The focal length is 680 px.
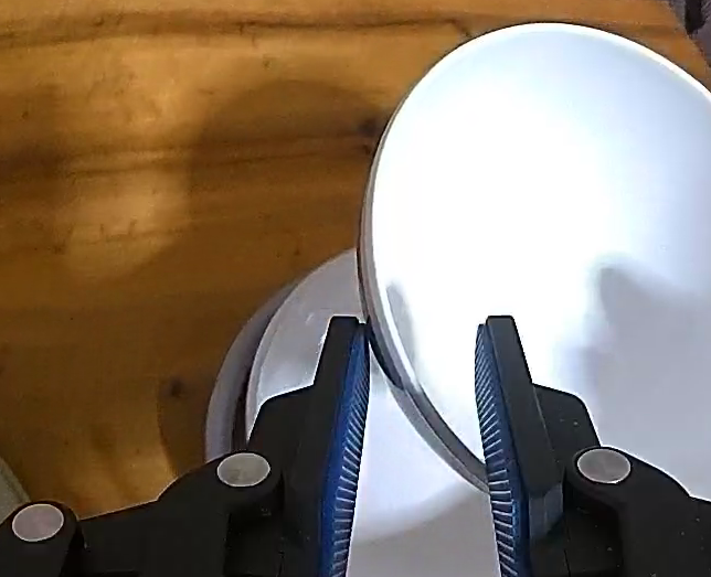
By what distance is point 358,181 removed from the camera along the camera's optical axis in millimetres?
278

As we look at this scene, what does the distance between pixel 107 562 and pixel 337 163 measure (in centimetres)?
22.3

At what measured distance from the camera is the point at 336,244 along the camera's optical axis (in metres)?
0.265

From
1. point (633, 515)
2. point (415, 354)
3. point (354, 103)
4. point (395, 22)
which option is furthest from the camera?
point (395, 22)

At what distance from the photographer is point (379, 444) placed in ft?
0.762

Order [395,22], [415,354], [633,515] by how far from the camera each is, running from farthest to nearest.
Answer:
[395,22]
[415,354]
[633,515]

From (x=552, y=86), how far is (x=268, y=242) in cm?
13.6

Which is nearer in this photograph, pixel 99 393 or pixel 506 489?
pixel 506 489

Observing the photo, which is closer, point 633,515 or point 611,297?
point 633,515

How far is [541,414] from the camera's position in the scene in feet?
0.308

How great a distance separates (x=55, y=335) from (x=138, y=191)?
6.5 cm

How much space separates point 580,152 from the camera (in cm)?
15.9

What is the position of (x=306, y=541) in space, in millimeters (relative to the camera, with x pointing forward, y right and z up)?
(78, -6, -31)

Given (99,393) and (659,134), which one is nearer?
(659,134)

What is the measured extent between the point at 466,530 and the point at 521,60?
0.158m

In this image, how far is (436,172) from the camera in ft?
0.467

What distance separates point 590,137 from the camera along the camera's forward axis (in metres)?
0.158

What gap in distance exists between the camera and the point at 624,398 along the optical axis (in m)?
0.156

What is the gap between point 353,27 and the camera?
31.2 centimetres

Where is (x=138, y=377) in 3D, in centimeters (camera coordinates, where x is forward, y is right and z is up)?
(22.2, -7.3, -3.2)

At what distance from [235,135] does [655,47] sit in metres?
0.280

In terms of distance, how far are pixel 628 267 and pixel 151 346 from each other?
15.5cm

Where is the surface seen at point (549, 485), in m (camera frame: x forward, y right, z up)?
(0.079, 0.023, -0.025)
